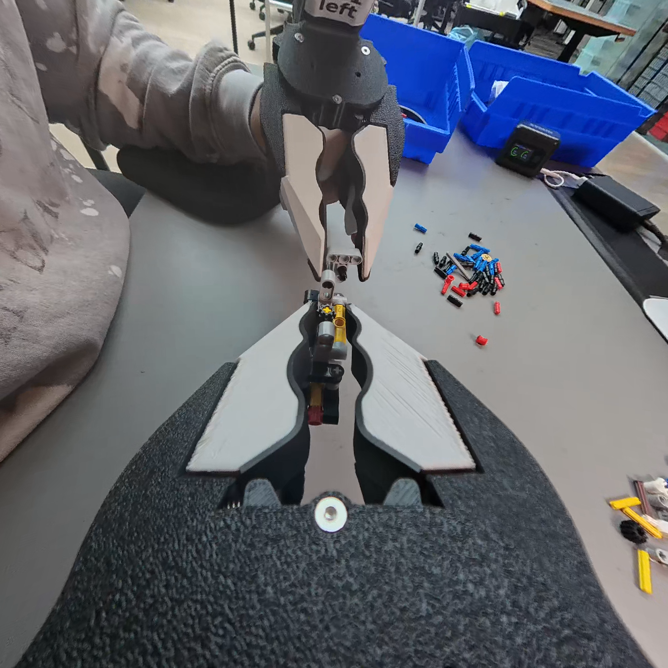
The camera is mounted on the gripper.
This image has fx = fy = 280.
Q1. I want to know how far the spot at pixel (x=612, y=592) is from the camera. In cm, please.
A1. 17.2

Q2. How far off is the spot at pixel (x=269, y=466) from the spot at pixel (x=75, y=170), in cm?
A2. 32.1

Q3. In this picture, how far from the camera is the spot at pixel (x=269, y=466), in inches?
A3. 2.6

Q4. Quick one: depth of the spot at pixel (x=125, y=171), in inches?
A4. 11.8

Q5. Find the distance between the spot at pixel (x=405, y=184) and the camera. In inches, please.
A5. 15.9

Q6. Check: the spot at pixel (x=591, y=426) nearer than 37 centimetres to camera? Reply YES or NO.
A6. YES

